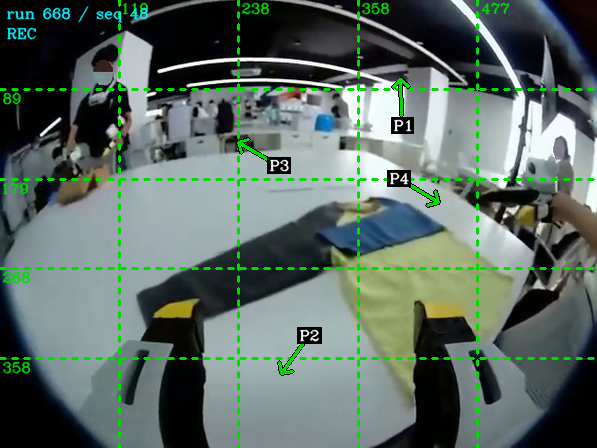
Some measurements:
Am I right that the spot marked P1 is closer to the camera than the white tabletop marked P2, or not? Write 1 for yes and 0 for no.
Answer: 0
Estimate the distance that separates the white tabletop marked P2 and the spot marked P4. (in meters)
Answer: 0.69m
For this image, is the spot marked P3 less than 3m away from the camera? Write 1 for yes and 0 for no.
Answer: 0
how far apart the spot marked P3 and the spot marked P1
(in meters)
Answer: 4.77m
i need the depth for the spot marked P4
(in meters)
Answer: 0.58m
